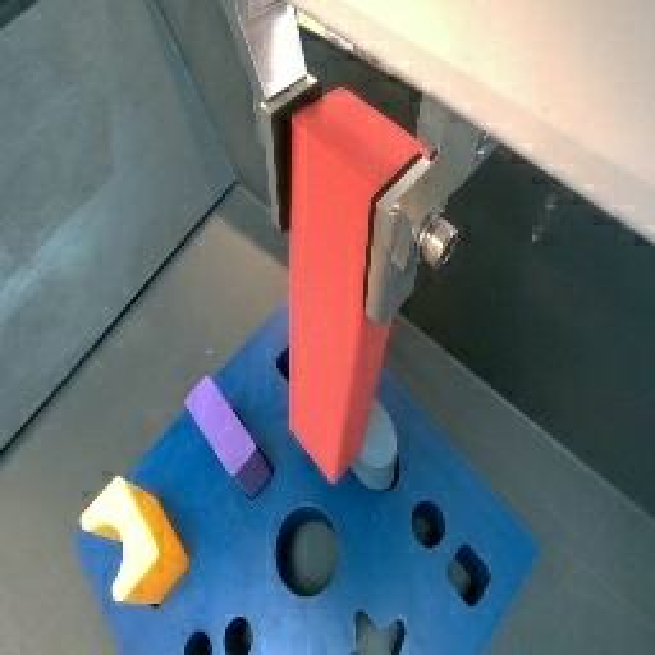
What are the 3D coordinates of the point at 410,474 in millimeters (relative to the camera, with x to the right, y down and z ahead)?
(63, 77, 277)

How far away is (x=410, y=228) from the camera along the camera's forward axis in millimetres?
104

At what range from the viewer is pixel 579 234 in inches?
9.73

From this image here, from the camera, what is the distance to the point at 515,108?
6.8cm

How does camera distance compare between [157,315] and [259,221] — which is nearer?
[157,315]

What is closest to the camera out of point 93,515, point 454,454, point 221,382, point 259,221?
point 93,515

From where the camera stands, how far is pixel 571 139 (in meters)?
0.06

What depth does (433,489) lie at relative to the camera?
27.2 centimetres

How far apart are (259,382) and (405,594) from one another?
0.15 metres

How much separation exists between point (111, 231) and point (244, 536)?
26.9cm

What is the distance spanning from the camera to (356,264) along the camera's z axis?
13.1 centimetres

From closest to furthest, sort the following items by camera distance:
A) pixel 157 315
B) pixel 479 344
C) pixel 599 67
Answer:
pixel 599 67 → pixel 479 344 → pixel 157 315

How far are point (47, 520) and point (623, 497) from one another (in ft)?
1.54

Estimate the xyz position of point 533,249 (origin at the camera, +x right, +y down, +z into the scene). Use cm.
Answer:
(14.6, -4.0, 27.2)

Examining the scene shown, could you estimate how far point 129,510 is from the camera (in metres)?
0.24

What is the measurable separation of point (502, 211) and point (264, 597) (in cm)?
25.2

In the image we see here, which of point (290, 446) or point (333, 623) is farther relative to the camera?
point (290, 446)

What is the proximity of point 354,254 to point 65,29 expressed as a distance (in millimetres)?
403

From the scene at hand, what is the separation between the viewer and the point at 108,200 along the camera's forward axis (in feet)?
1.30

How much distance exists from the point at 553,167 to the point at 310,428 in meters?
0.16

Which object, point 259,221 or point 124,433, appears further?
point 259,221

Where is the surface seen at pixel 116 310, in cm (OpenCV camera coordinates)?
(-20.5, -1.2, 40.1)

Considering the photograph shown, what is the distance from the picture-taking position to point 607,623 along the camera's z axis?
0.916 feet
